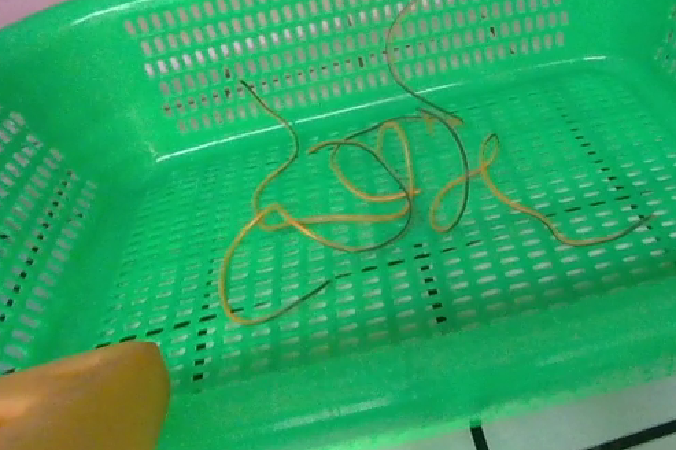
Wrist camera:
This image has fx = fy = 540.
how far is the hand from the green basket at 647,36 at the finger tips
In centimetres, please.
25.4 centimetres.

